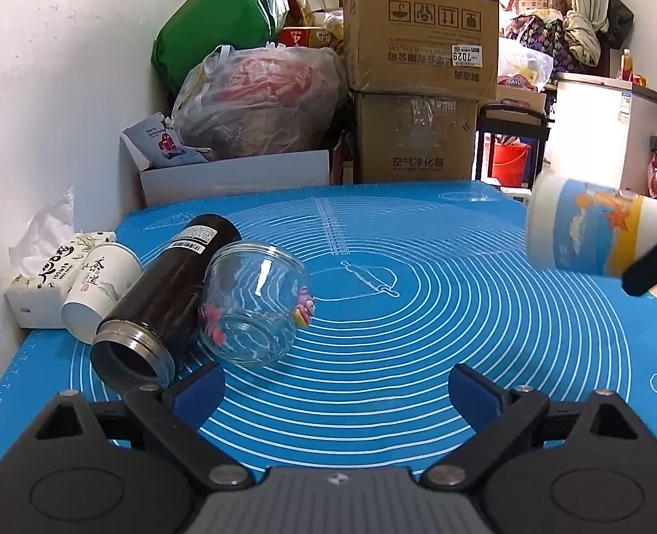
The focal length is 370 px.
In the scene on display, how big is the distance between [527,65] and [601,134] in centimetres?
120.5

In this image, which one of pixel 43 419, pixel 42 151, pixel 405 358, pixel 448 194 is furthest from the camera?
pixel 448 194

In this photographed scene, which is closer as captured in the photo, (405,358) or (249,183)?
(405,358)

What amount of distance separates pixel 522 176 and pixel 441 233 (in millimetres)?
2055

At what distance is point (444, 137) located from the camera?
687 mm

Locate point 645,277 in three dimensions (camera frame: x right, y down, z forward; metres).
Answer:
(0.160, 0.004, 0.137)

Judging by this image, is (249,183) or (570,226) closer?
(570,226)

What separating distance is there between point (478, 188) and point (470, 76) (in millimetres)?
209

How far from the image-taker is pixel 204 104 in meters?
0.654

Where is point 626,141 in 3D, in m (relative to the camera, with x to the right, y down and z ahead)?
(1.409, -0.616, 1.266)

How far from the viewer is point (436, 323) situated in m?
0.293

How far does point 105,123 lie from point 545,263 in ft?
2.127

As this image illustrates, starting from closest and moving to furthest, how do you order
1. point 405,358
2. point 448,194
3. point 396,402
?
1. point 396,402
2. point 405,358
3. point 448,194

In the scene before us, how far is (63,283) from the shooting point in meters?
0.283

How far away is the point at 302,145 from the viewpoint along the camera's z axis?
0.662 metres

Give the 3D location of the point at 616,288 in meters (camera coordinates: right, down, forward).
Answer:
(0.317, 0.021, 0.319)

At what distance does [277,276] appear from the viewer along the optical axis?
0.787ft

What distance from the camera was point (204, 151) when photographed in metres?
0.609

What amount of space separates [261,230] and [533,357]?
0.360 m

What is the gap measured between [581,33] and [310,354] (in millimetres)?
2325

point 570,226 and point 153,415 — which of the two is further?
point 570,226

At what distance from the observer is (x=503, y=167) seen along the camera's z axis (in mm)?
2028

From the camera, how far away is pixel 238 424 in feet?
0.691
